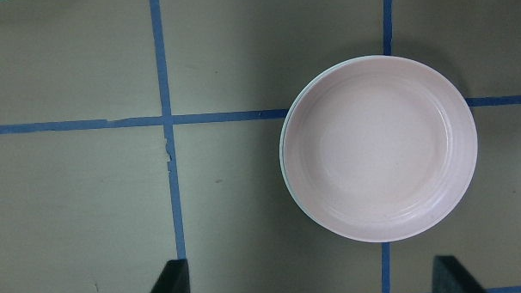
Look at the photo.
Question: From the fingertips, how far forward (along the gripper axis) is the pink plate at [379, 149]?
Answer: 28.8 centimeters

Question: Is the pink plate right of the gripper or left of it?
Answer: right

